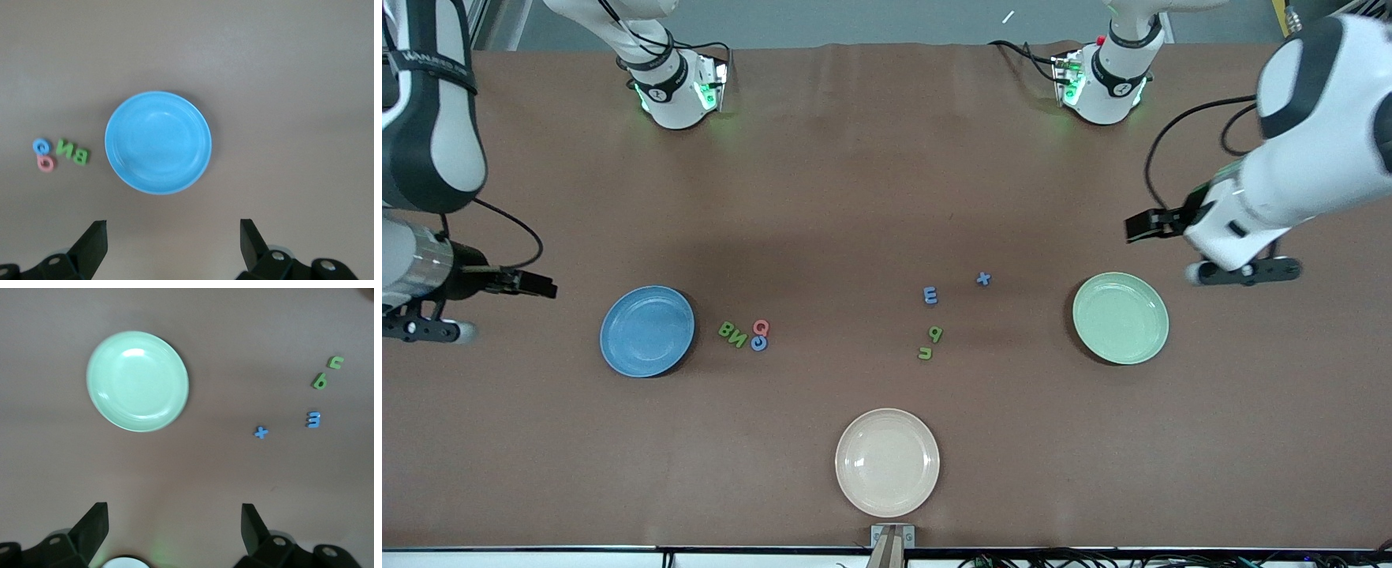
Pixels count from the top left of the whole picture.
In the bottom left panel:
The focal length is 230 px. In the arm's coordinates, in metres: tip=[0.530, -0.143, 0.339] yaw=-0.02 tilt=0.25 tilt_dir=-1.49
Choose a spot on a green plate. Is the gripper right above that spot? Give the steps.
Green plate: at (137, 382)
Going straight down, the gripper lands at: (179, 409)
Gap right in the picture: about -0.085 m
Gap up in the picture: about 0.054 m
Picture right, in the arm's axes = (cos(yaw), sin(yaw)) = (cos(-0.02), sin(-0.02)) = (1.000, -0.020)
Picture up, in the arm's axes = (-sin(yaw), cos(yaw)) = (0.020, 1.000)
Move = gap right * picture right + gap up * picture up = -0.085 * (1.000, -0.020) + 0.054 * (0.020, 1.000) = (-0.084, 0.056) m
Target = tip + move = (0.530, -0.143) + (-0.084, 0.056) = (0.446, -0.087) m
Distance to move = sqrt((-0.084)^2 + 0.056^2) = 0.101 m
Lined up (within 0.02 m)? 0.101 >= 0.02, so no
